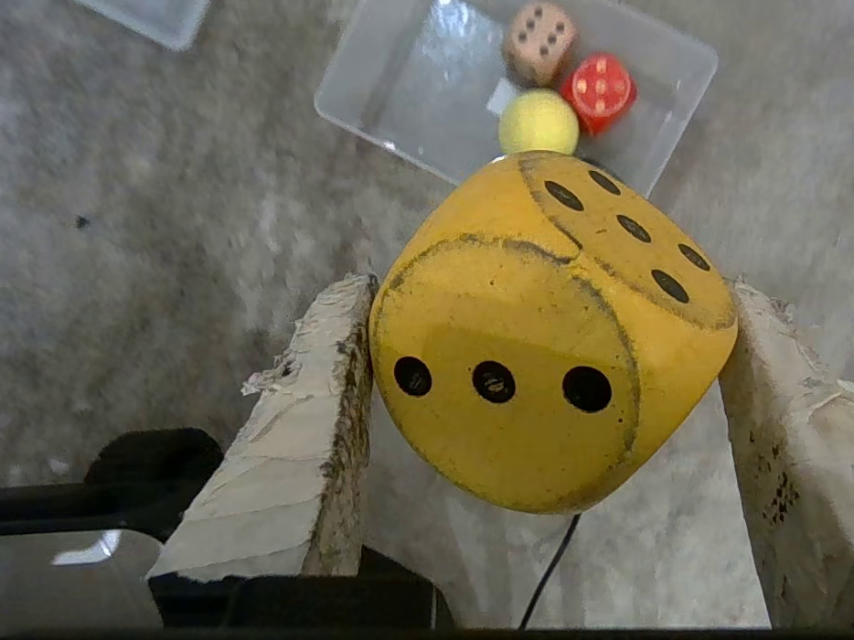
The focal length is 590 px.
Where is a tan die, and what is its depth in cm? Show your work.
Pixel: (538, 41)
Edges: (507, 33), (568, 54)
Apparent span = sqrt((568 - 507)^2 + (54 - 33)^2) = 65 px
True span ≈ 5.1 cm
Distance from the camera = focal length * true span / apparent span = 590 * 5.1 / 65 = 46.3 cm
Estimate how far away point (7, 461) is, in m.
0.578
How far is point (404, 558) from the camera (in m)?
0.559
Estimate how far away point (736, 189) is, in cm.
51.1
